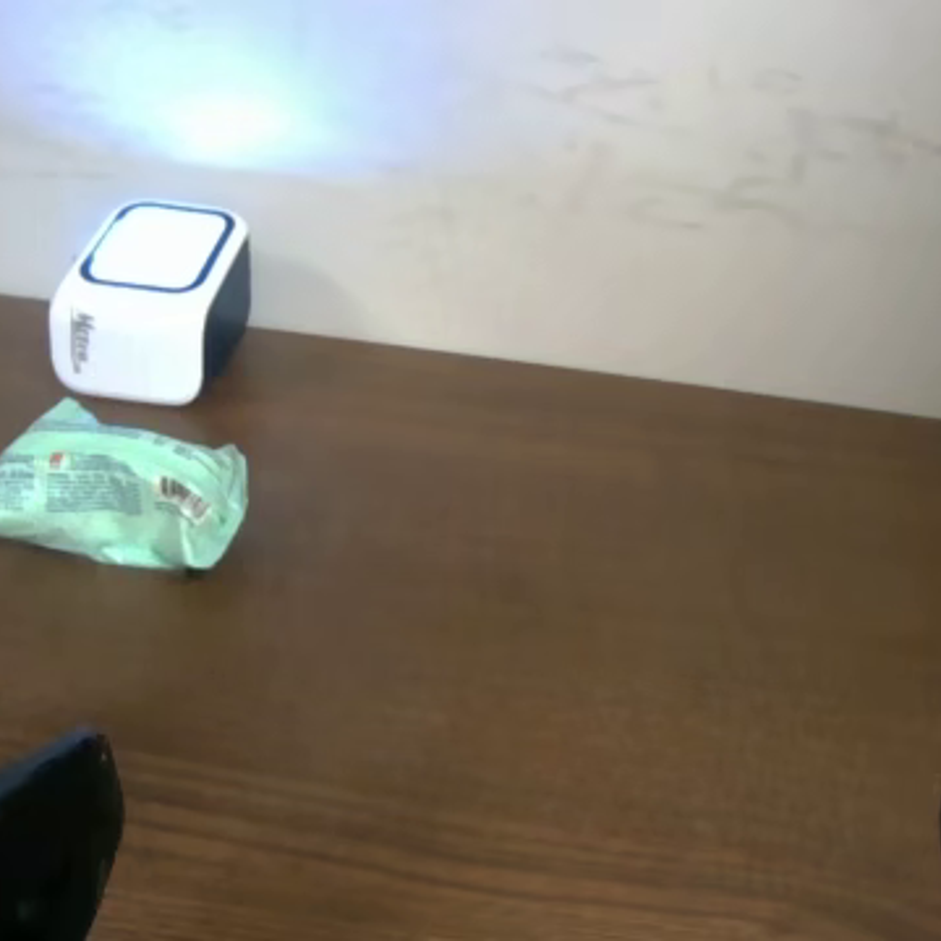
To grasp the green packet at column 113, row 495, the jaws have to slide left.
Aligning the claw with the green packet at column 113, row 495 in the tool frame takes 6.9 in left and 3.4 in down.
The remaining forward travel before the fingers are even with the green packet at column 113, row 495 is 9.6 in.
